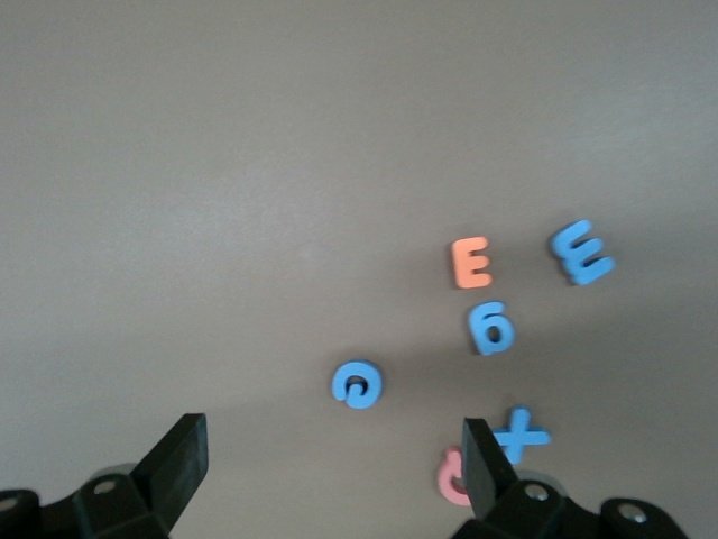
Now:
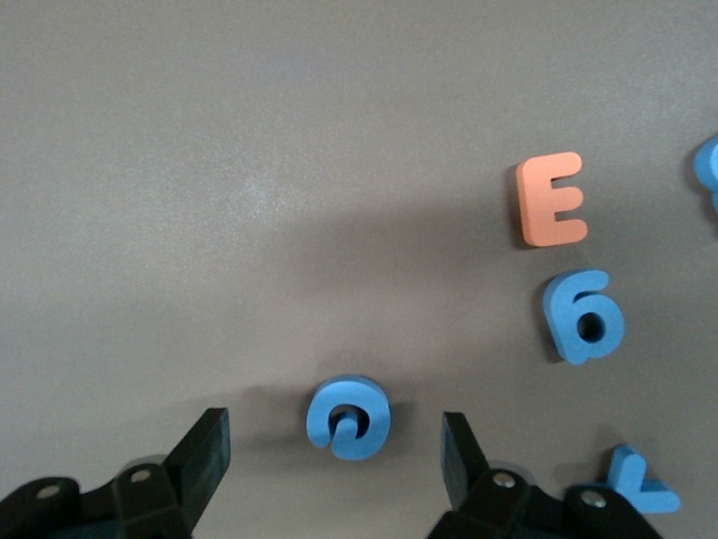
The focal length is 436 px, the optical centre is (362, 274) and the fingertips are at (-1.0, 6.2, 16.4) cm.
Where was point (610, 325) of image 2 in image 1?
[506, 333]
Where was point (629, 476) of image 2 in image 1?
[520, 422]
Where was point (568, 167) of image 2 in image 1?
[479, 245]
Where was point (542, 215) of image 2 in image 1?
[465, 270]
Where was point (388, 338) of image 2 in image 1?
[379, 338]
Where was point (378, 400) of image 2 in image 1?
[374, 374]
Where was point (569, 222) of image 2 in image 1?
[481, 275]
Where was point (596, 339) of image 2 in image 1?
[497, 341]
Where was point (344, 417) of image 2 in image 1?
[354, 384]
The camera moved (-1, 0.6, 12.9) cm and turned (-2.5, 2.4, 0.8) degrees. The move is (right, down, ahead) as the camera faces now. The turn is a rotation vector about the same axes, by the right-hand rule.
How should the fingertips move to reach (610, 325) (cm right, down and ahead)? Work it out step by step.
Match in image 1: (506, 333)
Lens distortion: small
Without the rotation = (506, 333) rotated by (2.5, -2.4, -0.8) degrees = (486, 311)
Parallax in x = 486 - 610 = -124 px
Pixels from centre = 486 - 362 = 124 px
Depth = (focal length * move right - pixels from centre * move ahead) / parallax = (436 * (-1) - 124 * 12.9) / (-124) = (-436 - 1599.6) / (-124) = -2035.6 / (-124) = 16.4 cm
Right of the camera = (x - centre x) * depth / focal length = (610 - 362) * 16.4 / 436 = 9.3 cm
Down from the camera = (y - centre y) * depth / focal length = (325 - 274) * 16.4 / 436 = 1.9 cm
From the fingertips = (right, down, depth) - fingertips = (9.3, 1.9, 16.4) - (-1.0, 6.2, 16.4) = (10.3, -4.3, 0.0) cm
Would the fingertips close on that exact spot? no
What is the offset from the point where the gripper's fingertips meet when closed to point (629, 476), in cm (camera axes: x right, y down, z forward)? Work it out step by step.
Match in image 1: (520, 422)
Lens distortion: small
Without the rotation = (520, 422) rotated by (2.5, -2.4, -0.8) degrees = (500, 397)
Parallax in x = 500 - 629 = -129 px
Pixels from centre = 500 - 362 = 138 px
Depth = (focal length * move right - pixels from centre * move ahead) / parallax = (436 * (-1) - 138 * 12.9) / (-129) = (-436 - 1780.2) / (-129) = -2216.2 / (-129) = 17.2 cm
Right of the camera ≈ 10.7 cm
Down from the camera ≈ 8.1 cm
From the fingertips = (right, down, depth) - fingertips = (10.7, 8.1, 17.2) - (-1.0, 6.2, 16.4) = (11.7, 1.9, 0.8) cm
Would the fingertips close on that exact spot? no
